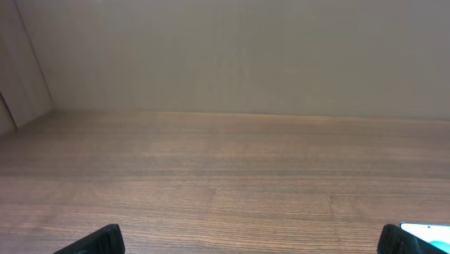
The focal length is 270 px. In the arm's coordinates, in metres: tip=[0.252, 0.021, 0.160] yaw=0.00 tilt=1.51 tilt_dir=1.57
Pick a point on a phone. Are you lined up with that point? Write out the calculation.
Phone: at (444, 236)
Going straight down, the gripper lands: below the picture
Gap right in the picture ≈ 0.225 m
Gap up in the picture ≈ 0.148 m
Picture right, in the arm's axes = (cos(yaw), sin(yaw)) = (cos(0.00), sin(0.00)) = (1.000, 0.000)
Picture up, in the arm's axes = (-sin(yaw), cos(yaw)) = (0.000, 1.000)
Move = gap right × picture right + gap up × picture up = 0.225 × (1.000, 0.000) + 0.148 × (0.000, 1.000) = (0.225, 0.148) m
Goal = tip + move = (0.252, 0.021) + (0.225, 0.148) = (0.477, 0.169) m
Length of the move = √(0.225² + 0.148²) = 0.269 m
Lined up (within 0.02 m)? 0.269 ≥ 0.02, so no
